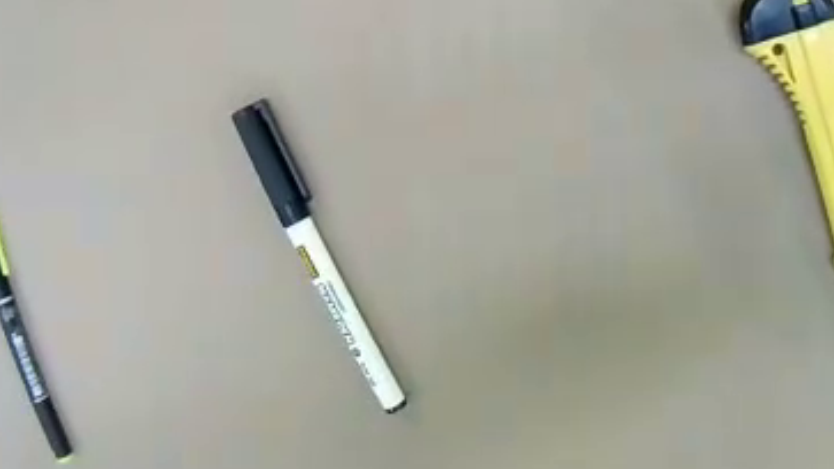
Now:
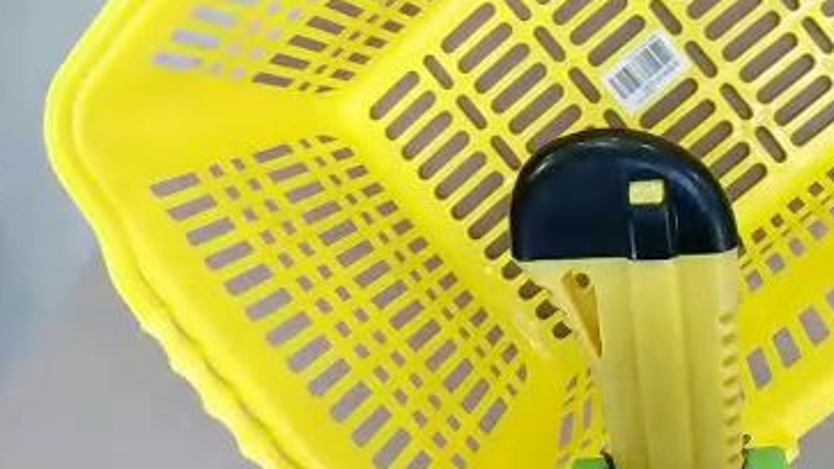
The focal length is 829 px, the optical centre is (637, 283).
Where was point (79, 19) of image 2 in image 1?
out of view
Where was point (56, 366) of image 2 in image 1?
out of view
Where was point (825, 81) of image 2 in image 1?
out of view
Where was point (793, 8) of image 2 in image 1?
out of view
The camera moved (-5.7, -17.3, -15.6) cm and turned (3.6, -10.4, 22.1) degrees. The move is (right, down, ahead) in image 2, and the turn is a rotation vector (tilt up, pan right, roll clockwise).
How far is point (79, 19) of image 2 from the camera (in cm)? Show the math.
Match in image 1: out of view, so can't triangulate
Depth: about 128.9 cm
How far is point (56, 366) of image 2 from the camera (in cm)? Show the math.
Match in image 1: out of view, so can't triangulate
Depth: about 47.9 cm
